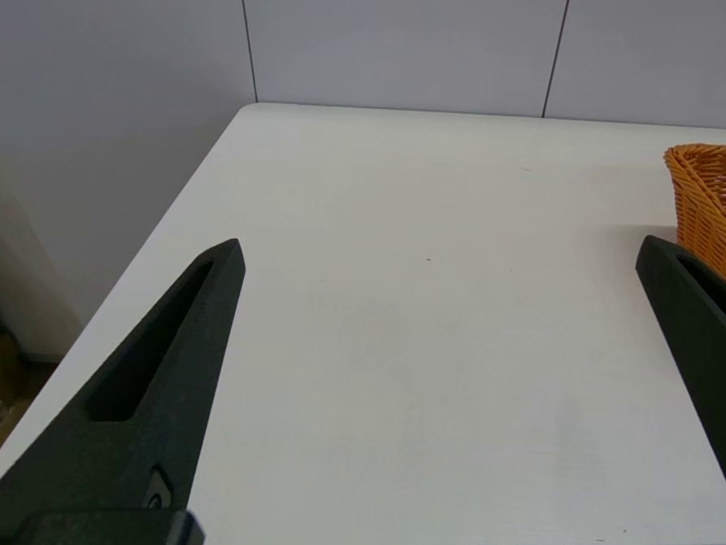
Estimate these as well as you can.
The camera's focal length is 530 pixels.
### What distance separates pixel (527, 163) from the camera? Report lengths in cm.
Around 58.0 centimeters.

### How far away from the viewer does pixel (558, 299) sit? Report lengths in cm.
The camera is 41.1 centimeters from pixel (558, 299).

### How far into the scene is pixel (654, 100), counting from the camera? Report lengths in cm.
Its depth is about 64.6 centimeters.

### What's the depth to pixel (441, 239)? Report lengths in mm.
It's roughly 470 millimeters from the lens.

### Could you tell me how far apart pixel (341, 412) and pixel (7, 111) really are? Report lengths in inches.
Estimated: 27.2 inches.

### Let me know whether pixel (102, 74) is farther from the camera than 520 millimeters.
Yes.

